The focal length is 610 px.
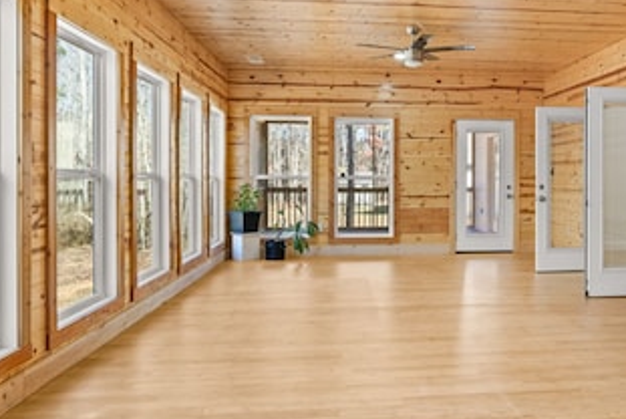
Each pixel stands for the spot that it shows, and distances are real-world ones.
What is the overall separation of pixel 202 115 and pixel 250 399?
190 inches

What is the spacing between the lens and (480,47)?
22.7 ft

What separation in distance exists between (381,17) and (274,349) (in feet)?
11.0

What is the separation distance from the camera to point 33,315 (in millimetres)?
3382

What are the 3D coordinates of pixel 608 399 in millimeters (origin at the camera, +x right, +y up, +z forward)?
(1453, -935, 2808)

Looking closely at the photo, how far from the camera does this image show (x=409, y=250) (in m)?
8.82

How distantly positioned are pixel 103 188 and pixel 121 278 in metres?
0.67

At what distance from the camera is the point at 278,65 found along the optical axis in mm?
8552

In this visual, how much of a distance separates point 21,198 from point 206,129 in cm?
438

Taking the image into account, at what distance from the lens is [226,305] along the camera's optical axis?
5467mm

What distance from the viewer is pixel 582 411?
2686 millimetres

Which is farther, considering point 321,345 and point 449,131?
point 449,131

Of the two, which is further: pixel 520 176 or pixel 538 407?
pixel 520 176

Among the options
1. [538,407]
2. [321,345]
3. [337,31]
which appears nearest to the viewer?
[538,407]

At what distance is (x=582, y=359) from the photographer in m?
3.47

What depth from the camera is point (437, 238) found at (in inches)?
347

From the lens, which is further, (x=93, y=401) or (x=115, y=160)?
(x=115, y=160)

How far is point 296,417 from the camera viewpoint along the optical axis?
9.26 feet

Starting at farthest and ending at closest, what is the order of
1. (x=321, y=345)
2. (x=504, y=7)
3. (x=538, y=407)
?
(x=504, y=7)
(x=321, y=345)
(x=538, y=407)

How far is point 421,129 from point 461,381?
5.99 m

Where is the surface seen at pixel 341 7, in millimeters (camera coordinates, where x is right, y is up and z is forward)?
(279, 1819, 5441)

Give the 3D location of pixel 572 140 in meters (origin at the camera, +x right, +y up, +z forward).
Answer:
(3.37, 0.90, 7.41)

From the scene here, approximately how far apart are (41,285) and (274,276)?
3.69 metres
